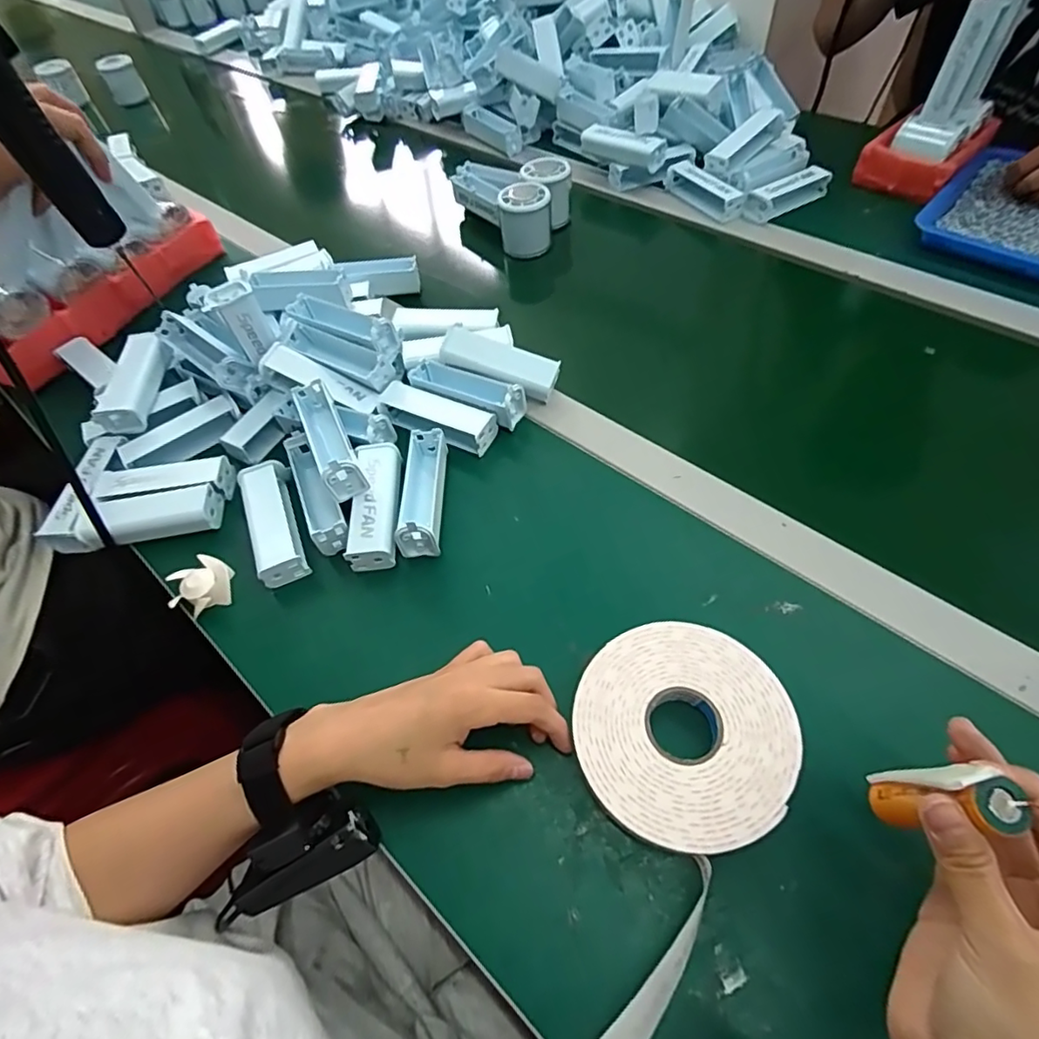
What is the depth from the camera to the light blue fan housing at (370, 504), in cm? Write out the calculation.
Edge pixels: (376, 444), (368, 571)
True span across the view ≈ 9.9 cm
Span in the image = √((376 - 368)² + (571 - 444)²) = 127 px
Focal length ≈ 570 px
Depth = focal length · true span / span in the image = 570 · 9.9 / 127 = 44.4 cm
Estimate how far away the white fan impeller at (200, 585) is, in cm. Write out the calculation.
Edge pixels: (165, 577), (233, 577)
True span across the view ≈ 5.0 cm
Span in the image = 233 - 165 = 68 px
Depth = focal length · true span / span in the image = 570 · 5.0 / 68 = 41.9 cm
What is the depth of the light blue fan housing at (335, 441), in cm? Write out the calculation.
Edge pixels: (303, 386), (352, 498)
True span across the view ≈ 9.5 cm
Span in the image = √((352 - 303)² + (498 - 386)²) = 122 px
Depth = focal length · true span / span in the image = 570 · 9.5 / 122 = 44.4 cm
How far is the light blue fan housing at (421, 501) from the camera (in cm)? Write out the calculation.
Edge pixels: (424, 430), (416, 558)
True span across the view ≈ 9.9 cm
Span in the image = √((424 - 416)² + (558 - 430)²) = 128 px
Depth = focal length · true span / span in the image = 570 · 9.9 / 128 = 44.1 cm
